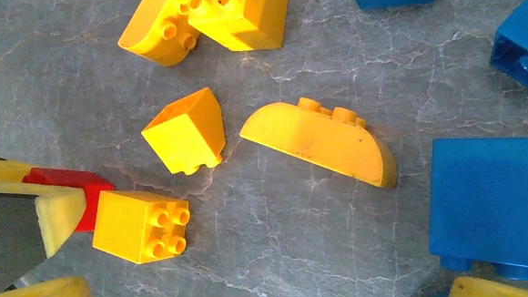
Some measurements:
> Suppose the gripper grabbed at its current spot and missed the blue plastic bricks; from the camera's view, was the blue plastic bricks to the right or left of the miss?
right
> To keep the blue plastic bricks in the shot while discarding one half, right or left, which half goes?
left
